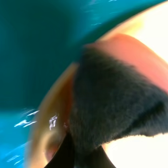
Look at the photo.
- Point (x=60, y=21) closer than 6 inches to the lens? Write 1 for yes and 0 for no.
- 1
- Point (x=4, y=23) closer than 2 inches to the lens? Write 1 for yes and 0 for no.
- 0
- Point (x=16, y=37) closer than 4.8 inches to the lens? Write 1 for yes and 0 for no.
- 1
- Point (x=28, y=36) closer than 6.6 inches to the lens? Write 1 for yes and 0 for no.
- 1
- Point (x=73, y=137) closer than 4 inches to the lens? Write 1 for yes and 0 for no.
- 1
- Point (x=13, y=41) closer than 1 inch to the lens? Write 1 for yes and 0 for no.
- 0
